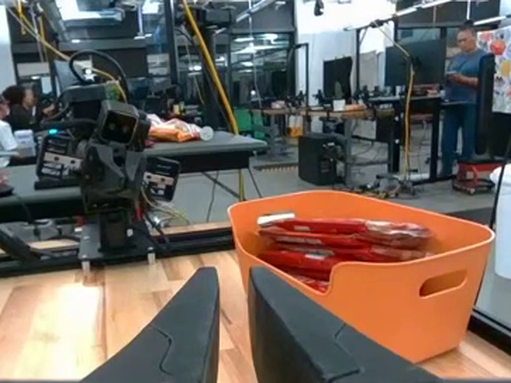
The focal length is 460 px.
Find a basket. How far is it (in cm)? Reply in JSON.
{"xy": [404, 302], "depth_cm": 40.8}
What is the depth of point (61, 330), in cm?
55.7
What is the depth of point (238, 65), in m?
5.351
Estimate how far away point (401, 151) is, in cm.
479.4
